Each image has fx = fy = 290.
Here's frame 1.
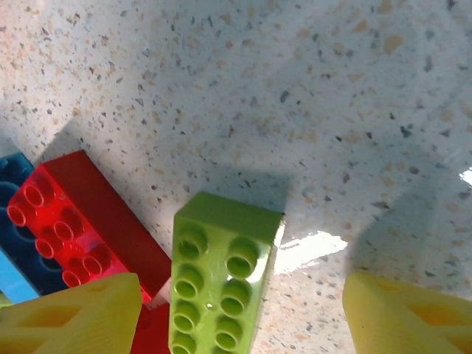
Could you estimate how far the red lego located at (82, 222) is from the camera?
Approximately 10.4 centimetres

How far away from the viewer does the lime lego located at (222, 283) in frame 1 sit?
Approximately 9.4 centimetres

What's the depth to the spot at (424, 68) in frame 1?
Approximately 7.1 centimetres

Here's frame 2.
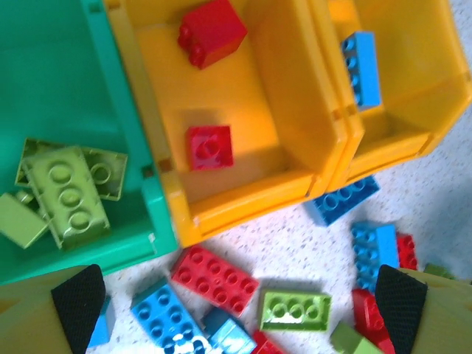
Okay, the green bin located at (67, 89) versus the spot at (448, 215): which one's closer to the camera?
The green bin located at (67, 89)

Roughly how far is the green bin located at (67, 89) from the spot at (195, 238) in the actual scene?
Approximately 14.5 centimetres

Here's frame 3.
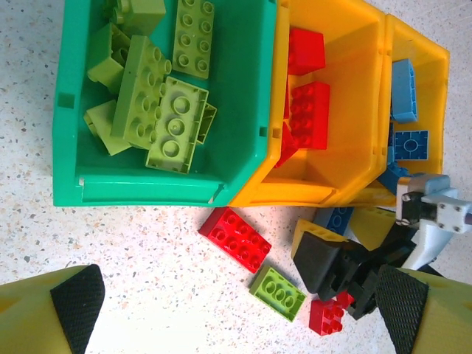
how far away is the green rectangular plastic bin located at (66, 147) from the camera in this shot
Approximately 13.8 centimetres

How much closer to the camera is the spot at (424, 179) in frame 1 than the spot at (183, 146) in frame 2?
15.0 centimetres

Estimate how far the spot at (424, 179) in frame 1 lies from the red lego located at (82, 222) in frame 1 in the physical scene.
Approximately 11.3 centimetres

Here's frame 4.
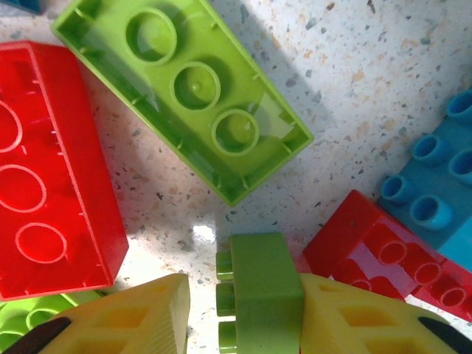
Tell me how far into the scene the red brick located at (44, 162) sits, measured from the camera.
Approximately 7.2 centimetres

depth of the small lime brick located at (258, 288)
Approximately 7.8 centimetres

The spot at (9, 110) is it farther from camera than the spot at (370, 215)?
No

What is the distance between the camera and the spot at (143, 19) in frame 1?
Approximately 9.0 centimetres

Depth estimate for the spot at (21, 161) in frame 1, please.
Approximately 12.7 centimetres

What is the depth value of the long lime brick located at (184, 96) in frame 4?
Approximately 7.7 centimetres

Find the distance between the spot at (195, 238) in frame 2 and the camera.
Approximately 19.6 centimetres

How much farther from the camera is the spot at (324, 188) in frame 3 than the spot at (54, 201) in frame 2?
9.1 centimetres

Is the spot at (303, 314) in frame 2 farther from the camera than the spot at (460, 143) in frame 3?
No

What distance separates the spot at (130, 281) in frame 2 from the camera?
Approximately 22.1 centimetres

